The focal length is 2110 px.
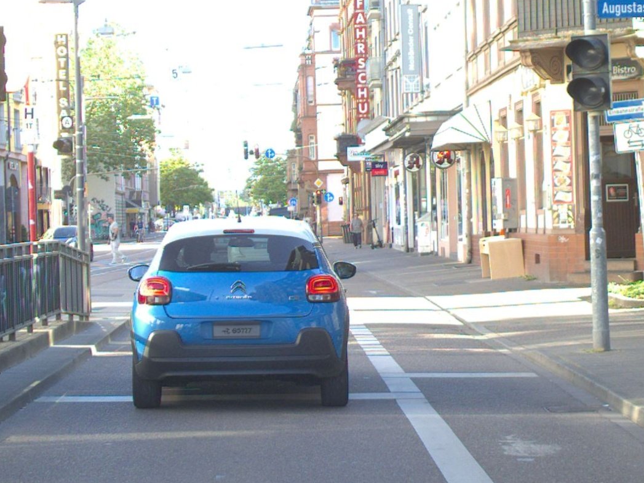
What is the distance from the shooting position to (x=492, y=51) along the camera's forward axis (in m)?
50.1

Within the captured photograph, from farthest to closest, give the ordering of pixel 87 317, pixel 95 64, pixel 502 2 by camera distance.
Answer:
pixel 502 2 > pixel 95 64 > pixel 87 317

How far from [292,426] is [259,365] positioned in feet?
2.91

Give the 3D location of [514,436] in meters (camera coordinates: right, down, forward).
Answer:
(1.29, 1.29, 14.07)

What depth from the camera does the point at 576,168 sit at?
3737 centimetres

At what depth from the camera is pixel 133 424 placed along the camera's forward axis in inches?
594

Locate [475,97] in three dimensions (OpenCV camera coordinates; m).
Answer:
(3.99, -3.71, 54.73)

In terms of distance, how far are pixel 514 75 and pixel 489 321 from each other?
17.8 metres

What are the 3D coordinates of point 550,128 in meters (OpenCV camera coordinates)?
(4.36, -2.14, 40.29)

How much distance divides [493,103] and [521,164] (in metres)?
2.43

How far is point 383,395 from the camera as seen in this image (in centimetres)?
1721

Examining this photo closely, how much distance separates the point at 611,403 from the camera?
1655 centimetres

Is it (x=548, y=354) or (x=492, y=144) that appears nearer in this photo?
(x=548, y=354)

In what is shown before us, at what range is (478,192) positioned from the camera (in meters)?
55.6

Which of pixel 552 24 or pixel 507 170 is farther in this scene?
pixel 507 170

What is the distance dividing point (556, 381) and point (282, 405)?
10.5 feet

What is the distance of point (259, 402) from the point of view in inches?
658

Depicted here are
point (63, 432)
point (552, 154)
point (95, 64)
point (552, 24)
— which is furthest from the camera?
point (552, 154)

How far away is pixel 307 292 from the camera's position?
15.7m

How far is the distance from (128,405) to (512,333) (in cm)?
970

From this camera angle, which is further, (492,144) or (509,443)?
(492,144)

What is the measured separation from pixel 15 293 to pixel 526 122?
25193 millimetres

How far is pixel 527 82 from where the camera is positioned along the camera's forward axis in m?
43.5
